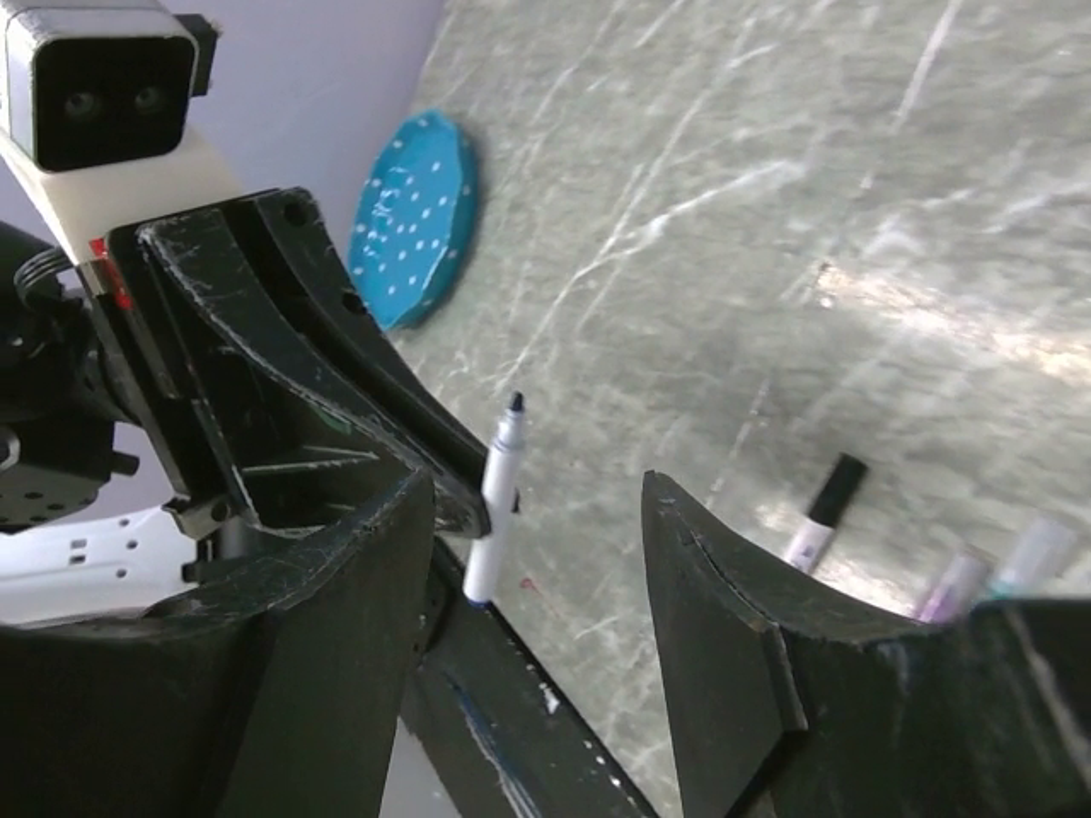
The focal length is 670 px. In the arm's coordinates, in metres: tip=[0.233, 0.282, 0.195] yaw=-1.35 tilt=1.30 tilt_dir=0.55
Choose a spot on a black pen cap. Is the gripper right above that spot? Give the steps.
Black pen cap: pixel (827, 510)
Where the gripper would land: (897, 534)
Error right in the image: about -0.023 m
Error up in the image: about 0.011 m
Image right, in the arm's axes = (cos(yaw), sin(yaw)) = (cos(-1.35), sin(-1.35)) = (0.219, -0.976)
Image up, in the arm's axes = (-sin(yaw), cos(yaw)) = (0.976, 0.219)
Move = error right * image right + error up * image up = -0.023 * (0.219, -0.976) + 0.011 * (0.976, 0.219) = (0.006, 0.025) m
Goal = tip + move = (0.233, 0.282) + (0.006, 0.025) = (0.239, 0.307) m
Length of the move = sqrt(0.006^2 + 0.025^2) = 0.026 m
Lined up (within 0.02 m)? 0.026 >= 0.02, so no
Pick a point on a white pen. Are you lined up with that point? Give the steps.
White pen: pixel (508, 443)
Where the gripper would land: (897, 534)
Error right in the image: about -0.020 m
Error up in the image: about 0.015 m
Image right, in the arm's axes = (cos(yaw), sin(yaw)) = (cos(-1.35), sin(-1.35)) = (0.219, -0.976)
Image up, in the arm's axes = (-sin(yaw), cos(yaw)) = (0.976, 0.219)
Move = error right * image right + error up * image up = -0.020 * (0.219, -0.976) + 0.015 * (0.976, 0.219) = (0.010, 0.023) m
Goal = tip + move = (0.233, 0.282) + (0.010, 0.023) = (0.243, 0.305) m
Length of the move = sqrt(0.010^2 + 0.023^2) = 0.025 m
Lined up (within 0.02 m)? 0.025 >= 0.02, so no
